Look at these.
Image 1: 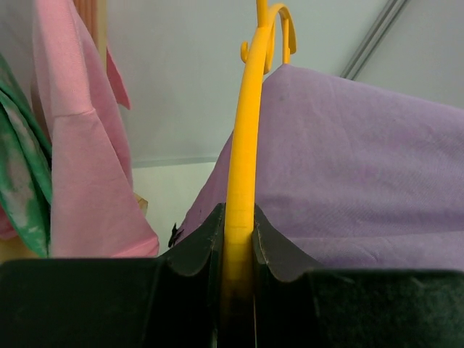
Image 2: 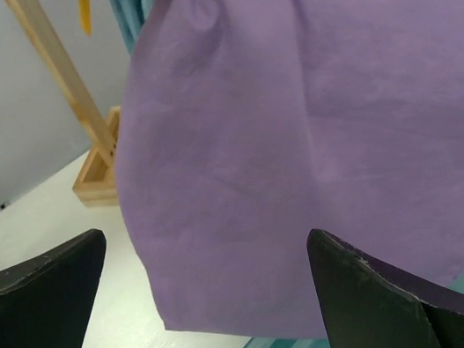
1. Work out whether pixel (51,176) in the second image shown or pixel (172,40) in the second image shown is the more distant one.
pixel (51,176) in the second image shown
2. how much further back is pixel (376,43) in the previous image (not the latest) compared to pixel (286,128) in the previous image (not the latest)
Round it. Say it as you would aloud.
forty-nine centimetres
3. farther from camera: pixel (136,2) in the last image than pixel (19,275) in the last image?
yes
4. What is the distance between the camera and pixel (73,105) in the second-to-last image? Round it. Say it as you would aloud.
sixteen centimetres
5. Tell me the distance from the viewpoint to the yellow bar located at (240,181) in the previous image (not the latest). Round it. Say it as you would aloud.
eleven centimetres
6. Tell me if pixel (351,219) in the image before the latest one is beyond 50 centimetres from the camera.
no
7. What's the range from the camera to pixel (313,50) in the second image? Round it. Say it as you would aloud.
twenty centimetres
